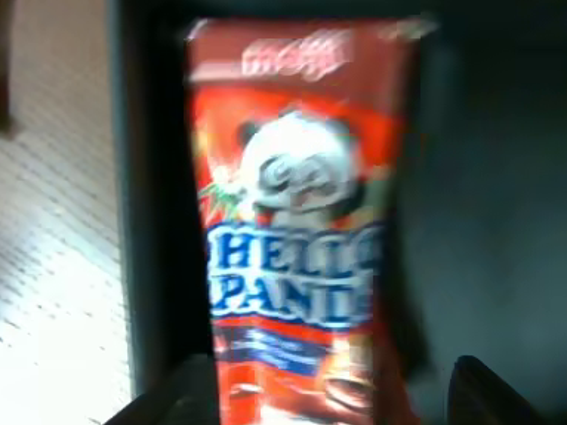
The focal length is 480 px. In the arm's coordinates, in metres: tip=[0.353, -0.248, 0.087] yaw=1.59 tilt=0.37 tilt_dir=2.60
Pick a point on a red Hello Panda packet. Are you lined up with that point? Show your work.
Red Hello Panda packet: at (304, 225)
Where the gripper would land: (297, 313)
Error right in the image: about 0.001 m
Error up in the image: about 0.025 m
Image right, in the arm's axes = (cos(yaw), sin(yaw)) = (cos(1.59), sin(1.59)) = (-0.019, 1.000)
Image up, in the arm's axes = (-sin(yaw), cos(yaw)) = (-1.000, -0.019)
Move = error right * image right + error up * image up = 0.001 * (-0.019, 1.000) + 0.025 * (-1.000, -0.019) = (-0.025, 0.001) m
New position = tip + move = (0.353, -0.248) + (-0.025, 0.001) = (0.328, -0.247) m
Distance to move = sqrt((-0.025)^2 + 0.001^2) = 0.025 m
Lined up (within 0.02 m)? 0.025 >= 0.02, so no
